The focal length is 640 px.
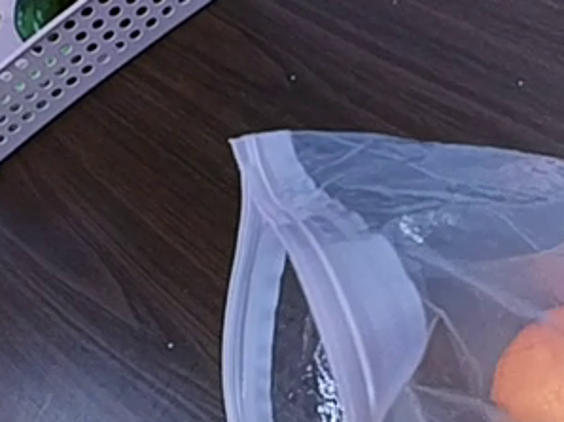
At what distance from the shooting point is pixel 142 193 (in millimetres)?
430

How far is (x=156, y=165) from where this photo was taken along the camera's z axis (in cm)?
43.4

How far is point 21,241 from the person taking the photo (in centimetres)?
45.2

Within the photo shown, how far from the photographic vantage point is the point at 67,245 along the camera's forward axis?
43.7 cm

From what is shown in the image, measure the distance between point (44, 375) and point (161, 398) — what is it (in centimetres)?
9.3

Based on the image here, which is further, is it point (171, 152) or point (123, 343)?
point (171, 152)

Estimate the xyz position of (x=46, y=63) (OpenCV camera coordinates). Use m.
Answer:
(-0.169, -0.100, 0.427)

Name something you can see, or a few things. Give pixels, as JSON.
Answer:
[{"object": "pale zipper strip", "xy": [318, 245]}]

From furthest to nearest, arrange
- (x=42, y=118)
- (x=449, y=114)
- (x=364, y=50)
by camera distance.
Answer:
(x=42, y=118) > (x=364, y=50) > (x=449, y=114)

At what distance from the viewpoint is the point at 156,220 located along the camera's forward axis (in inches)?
16.53

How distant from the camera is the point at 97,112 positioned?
1.532ft

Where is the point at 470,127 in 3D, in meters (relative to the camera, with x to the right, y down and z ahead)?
(0.113, -0.049, 0.371)

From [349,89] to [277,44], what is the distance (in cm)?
6.7

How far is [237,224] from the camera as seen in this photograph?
1.315ft

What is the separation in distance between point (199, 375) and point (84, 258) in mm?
120

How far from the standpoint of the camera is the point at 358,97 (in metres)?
0.402

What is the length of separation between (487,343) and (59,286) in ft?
0.954

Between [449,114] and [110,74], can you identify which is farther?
[110,74]
